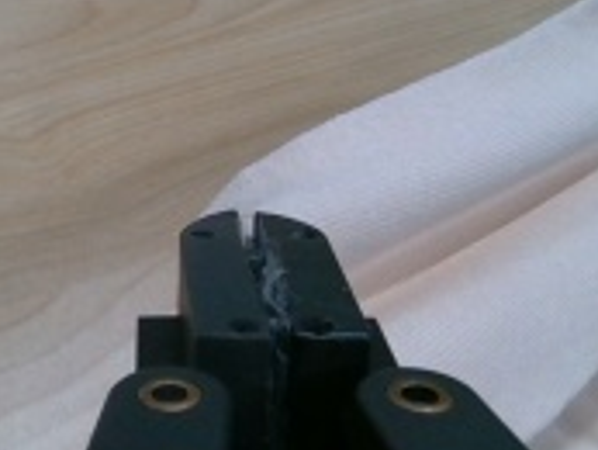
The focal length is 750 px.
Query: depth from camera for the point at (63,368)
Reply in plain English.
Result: From the lens, the point at (63,368) is about 16.3 centimetres away.
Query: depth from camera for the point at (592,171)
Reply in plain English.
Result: From the lens, the point at (592,171) is about 18.2 centimetres away.
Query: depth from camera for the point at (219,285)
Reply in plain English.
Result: From the lens, the point at (219,285) is about 9.3 centimetres away.
